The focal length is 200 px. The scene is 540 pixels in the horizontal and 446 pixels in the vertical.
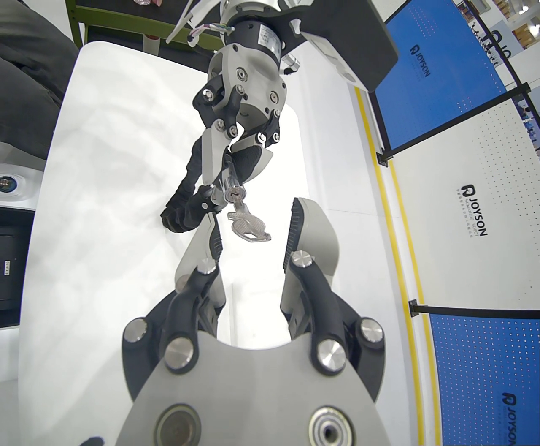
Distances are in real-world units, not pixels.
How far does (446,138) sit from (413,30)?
1159 millimetres

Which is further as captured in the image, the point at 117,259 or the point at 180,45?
the point at 180,45

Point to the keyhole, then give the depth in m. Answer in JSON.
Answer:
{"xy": [235, 195], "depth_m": 0.165}

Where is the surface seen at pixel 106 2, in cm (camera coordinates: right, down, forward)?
(-53.6, -73.7, 62.3)

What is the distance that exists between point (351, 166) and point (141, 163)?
1787 mm

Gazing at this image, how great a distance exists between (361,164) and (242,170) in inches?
79.03

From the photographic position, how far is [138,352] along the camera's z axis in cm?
6.2

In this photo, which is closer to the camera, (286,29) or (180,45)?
(286,29)

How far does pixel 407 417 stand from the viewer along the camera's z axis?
1.418m

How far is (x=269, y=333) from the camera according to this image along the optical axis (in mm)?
430

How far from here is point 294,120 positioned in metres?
0.654

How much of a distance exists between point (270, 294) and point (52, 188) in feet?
1.508

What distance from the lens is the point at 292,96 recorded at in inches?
64.28

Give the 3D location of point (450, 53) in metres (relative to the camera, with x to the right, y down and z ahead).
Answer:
(1.639, -1.374, 1.515)

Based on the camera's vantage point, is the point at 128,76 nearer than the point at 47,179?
No

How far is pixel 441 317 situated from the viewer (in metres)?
1.613

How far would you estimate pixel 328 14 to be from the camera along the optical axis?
0.106 m

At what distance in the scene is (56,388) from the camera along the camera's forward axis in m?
0.265
